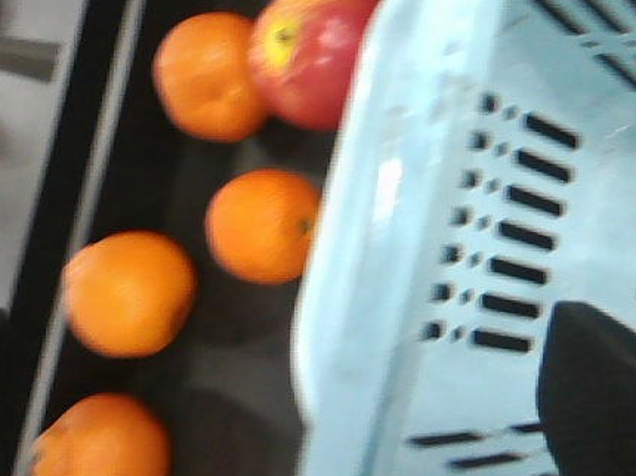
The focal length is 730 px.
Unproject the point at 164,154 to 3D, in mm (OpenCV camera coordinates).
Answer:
(-131, -71, 618)

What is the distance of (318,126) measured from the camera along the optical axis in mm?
440

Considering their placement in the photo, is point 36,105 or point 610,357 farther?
point 36,105

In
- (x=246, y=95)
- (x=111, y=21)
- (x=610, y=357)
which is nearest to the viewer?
(x=610, y=357)

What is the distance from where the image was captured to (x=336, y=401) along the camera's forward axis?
5.10 inches

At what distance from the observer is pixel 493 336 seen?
0.340m

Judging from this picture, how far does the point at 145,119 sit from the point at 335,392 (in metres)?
0.507

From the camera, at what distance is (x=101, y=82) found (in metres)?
0.682

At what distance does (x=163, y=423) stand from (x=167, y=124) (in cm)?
24.2

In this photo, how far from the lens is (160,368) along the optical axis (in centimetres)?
59.8

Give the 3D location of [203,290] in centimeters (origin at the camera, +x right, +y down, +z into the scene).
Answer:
(-9.0, 4.1, 57.6)

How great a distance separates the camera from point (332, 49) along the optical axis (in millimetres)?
405

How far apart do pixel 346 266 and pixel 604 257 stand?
0.472ft

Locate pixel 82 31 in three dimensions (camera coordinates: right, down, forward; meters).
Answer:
(-0.219, -0.191, 0.660)

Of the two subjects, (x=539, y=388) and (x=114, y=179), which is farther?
(x=114, y=179)

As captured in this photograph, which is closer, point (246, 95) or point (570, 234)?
point (570, 234)

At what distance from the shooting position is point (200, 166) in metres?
0.604

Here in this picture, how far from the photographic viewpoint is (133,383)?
616mm

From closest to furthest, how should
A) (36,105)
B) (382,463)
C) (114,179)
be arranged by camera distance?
(382,463), (114,179), (36,105)

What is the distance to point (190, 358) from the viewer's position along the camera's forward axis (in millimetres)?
573

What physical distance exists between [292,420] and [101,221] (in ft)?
0.747

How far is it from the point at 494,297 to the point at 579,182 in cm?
6.8

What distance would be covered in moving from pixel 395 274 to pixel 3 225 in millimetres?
843
